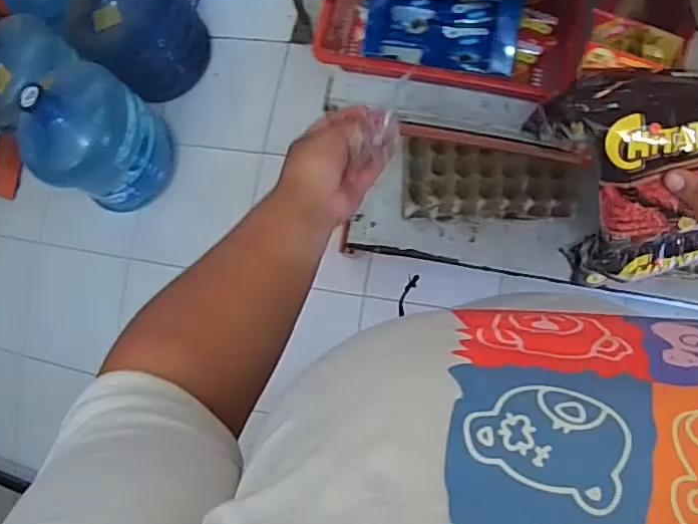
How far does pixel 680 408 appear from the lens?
20.0 centimetres

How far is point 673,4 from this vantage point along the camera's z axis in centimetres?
77.3

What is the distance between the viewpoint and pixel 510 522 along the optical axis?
179 millimetres

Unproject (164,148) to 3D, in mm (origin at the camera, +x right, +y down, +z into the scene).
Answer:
(-455, -273, 1439)

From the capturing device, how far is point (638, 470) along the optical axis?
18.5cm

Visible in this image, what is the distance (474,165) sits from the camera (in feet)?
4.054

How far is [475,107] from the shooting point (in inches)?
32.23

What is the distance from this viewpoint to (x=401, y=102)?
32.92 inches

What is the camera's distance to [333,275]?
4.493ft

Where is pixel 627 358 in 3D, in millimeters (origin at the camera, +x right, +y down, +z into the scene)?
(113, 40, 232)

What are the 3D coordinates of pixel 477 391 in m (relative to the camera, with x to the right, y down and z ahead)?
(0.046, 0.047, 0.219)

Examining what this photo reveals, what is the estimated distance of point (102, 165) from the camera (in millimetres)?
1236
